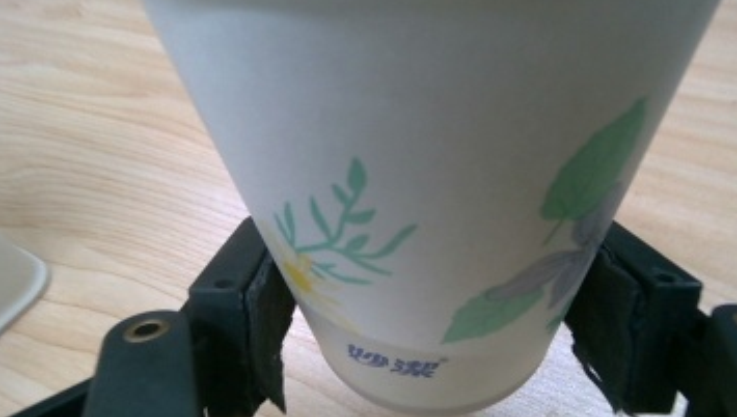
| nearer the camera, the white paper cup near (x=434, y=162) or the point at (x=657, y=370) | The white paper cup near (x=434, y=162) |
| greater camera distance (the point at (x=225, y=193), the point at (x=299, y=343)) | The point at (x=225, y=193) |
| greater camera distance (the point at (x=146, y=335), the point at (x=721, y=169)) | The point at (x=721, y=169) |
